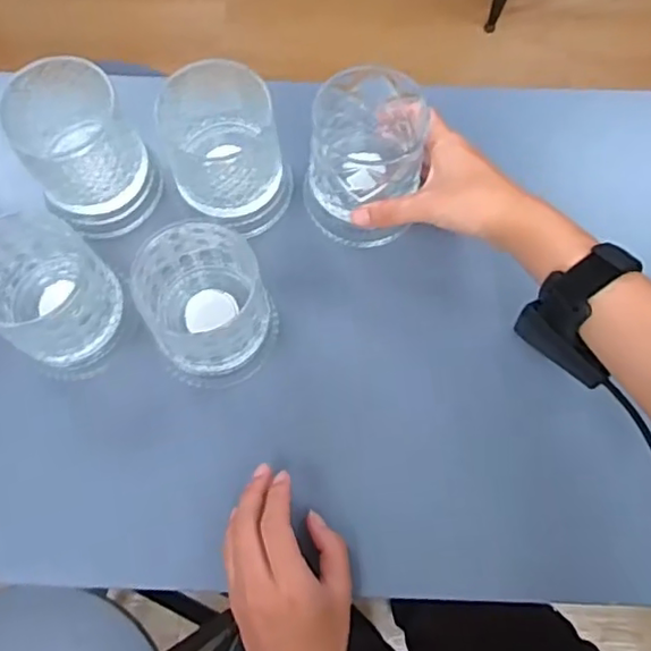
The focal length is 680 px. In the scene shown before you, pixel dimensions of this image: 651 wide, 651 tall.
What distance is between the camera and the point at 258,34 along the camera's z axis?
1.93 meters

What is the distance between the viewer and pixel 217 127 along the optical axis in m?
0.50

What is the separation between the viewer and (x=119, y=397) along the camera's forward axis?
493 millimetres

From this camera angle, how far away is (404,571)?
0.45m

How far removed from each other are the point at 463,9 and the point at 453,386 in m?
1.75

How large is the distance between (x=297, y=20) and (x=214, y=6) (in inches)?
9.32

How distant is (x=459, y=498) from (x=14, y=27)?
1742 millimetres

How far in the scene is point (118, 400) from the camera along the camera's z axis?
49.3 centimetres

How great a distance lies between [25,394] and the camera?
0.49m

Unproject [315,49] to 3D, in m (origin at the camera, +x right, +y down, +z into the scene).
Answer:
(-0.028, -0.796, 1.974)

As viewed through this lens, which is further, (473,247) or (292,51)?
(292,51)

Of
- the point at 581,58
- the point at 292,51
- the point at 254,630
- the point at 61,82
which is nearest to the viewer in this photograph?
the point at 254,630

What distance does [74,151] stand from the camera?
1.520 ft

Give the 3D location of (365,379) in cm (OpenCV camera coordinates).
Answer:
(2.8, 3.8, 48.3)

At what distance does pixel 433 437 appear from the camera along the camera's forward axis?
1.548 feet

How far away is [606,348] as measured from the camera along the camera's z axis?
399mm

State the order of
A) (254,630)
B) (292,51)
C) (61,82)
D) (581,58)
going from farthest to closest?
(292,51), (581,58), (61,82), (254,630)

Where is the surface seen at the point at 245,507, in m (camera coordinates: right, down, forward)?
(-0.049, 0.111, 0.419)

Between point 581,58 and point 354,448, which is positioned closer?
point 354,448

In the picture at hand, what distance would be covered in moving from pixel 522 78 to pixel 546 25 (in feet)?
0.46

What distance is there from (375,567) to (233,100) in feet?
1.05

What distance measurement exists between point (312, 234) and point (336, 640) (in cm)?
28.3

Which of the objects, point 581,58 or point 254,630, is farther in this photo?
point 581,58
